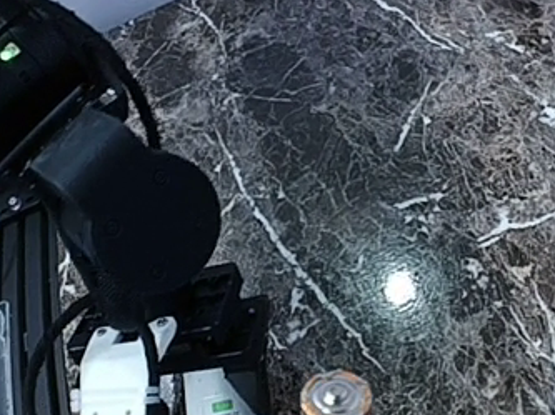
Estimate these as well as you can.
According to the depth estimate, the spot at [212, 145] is 20.8 inches from the camera.
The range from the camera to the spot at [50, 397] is 16.9 inches.
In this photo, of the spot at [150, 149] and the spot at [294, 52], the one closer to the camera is the spot at [150, 149].
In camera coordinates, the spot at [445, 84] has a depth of 19.3 inches.
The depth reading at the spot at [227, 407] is 14.5 inches.
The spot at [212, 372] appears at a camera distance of 15.2 inches.
